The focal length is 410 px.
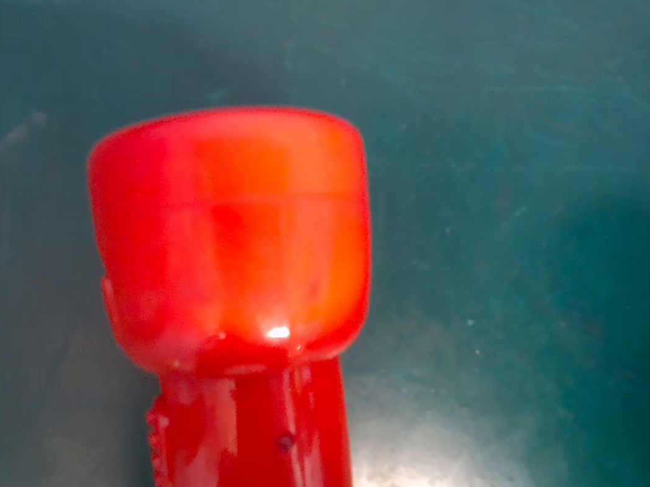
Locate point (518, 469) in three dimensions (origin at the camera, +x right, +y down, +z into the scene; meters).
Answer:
(0.050, 0.057, 0.110)

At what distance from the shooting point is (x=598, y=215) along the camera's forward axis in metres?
0.12

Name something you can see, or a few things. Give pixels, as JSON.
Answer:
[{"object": "red flashlight", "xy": [230, 249]}]

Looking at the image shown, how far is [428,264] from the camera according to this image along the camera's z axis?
10.5 centimetres

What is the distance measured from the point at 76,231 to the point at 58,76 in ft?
0.10

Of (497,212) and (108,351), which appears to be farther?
(497,212)

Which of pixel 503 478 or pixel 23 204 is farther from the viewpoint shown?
pixel 503 478

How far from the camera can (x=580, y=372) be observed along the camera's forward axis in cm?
11.5

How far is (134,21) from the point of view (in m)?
0.09

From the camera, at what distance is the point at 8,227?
0.275 feet

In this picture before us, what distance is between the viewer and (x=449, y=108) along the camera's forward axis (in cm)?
10.6

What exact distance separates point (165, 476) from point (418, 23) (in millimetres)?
104

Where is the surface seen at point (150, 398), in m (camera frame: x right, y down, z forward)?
(-0.041, 0.034, 0.088)

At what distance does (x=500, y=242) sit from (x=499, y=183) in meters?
0.01

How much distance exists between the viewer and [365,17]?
0.335 feet

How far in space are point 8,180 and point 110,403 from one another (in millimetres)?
52

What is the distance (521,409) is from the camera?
111 mm
